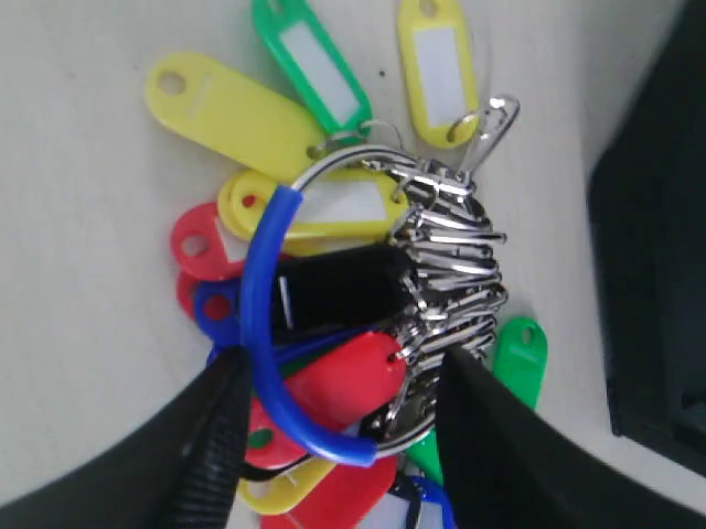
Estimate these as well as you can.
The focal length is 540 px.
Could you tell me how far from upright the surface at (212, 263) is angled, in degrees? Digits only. 58
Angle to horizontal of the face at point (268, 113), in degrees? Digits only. 8
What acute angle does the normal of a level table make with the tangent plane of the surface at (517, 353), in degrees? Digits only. 80
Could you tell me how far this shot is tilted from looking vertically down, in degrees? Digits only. 26
